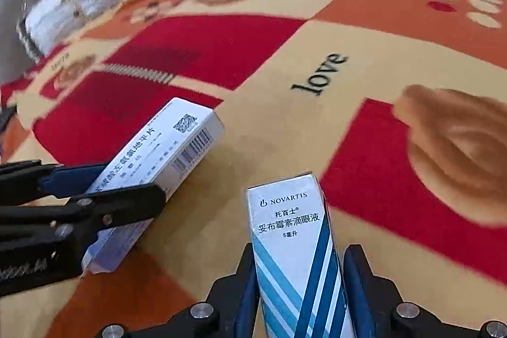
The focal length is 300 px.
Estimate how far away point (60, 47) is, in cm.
56.3
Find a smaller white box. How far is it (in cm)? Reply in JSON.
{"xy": [310, 331], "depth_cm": 8.0}
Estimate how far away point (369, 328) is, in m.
0.071
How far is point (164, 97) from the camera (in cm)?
23.9
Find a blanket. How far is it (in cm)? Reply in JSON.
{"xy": [459, 103], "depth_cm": 18.4}
